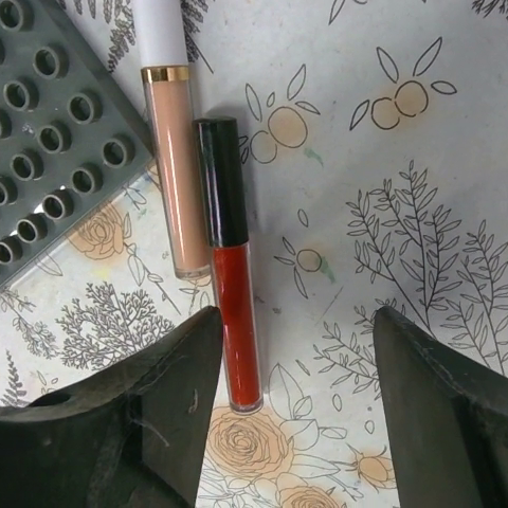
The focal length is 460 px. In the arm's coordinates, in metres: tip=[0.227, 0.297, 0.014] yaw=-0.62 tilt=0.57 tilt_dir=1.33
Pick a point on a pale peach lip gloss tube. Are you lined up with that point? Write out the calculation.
Pale peach lip gloss tube: at (162, 60)
Where the gripper would land: (304, 302)
Offset right in the picture ≈ -0.038 m
Offset up in the picture ≈ 0.077 m
Picture right, in the arm's axes = (cos(yaw), sin(yaw)) = (cos(-0.62), sin(-0.62)) = (0.814, -0.581)
Picture up, in the arm's axes = (-sin(yaw), cos(yaw)) = (0.581, 0.814)
Move = offset right · picture right + offset up · picture up = -0.038 · (0.814, -0.581) + 0.077 · (0.581, 0.814) = (0.014, 0.085) m
New position = tip + move = (0.227, 0.297) + (0.014, 0.085) = (0.241, 0.382) m
Length of the move = √(0.014² + 0.085²) = 0.086 m
Lined up (within 0.02 m)? 0.086 ≥ 0.02, so no
